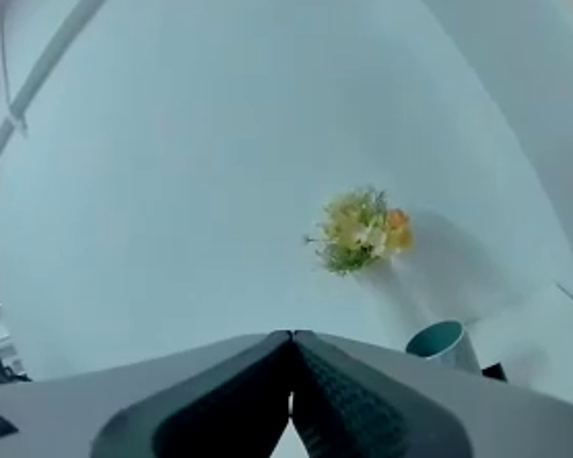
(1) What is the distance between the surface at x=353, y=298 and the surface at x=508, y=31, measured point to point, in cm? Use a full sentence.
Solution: Measured in 3D, the distance from the surface at x=353, y=298 to the surface at x=508, y=31 is 54.2 centimeters.
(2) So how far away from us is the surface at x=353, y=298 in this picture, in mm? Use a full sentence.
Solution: The range from the camera to the surface at x=353, y=298 is 633 millimeters.
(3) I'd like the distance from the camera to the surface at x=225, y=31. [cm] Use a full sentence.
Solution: The surface at x=225, y=31 sits 63.6 centimeters from the camera.
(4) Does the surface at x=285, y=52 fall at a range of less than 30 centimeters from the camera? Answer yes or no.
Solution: No
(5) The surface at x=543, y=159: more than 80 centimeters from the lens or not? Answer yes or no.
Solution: No
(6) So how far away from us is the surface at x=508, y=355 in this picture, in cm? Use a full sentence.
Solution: From where the picture was taken, the surface at x=508, y=355 is about 42.2 centimeters away.
